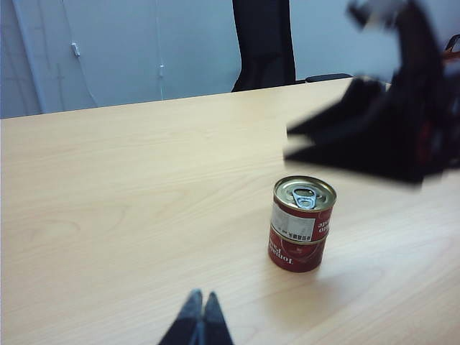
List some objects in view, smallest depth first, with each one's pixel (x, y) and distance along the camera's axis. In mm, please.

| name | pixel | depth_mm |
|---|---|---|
| red tin can | [302, 205] | 273 |
| black office chair | [263, 26] | 1547 |

